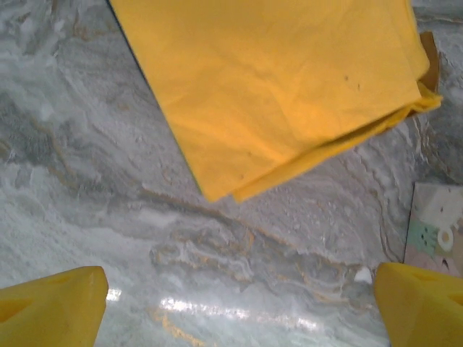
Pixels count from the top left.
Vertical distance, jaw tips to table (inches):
7.3
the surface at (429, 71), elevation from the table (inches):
2.0
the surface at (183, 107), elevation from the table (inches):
2.7
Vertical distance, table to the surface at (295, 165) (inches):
2.6
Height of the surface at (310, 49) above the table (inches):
2.3
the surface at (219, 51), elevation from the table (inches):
2.4
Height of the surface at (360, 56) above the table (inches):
2.3
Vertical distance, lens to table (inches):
10.7
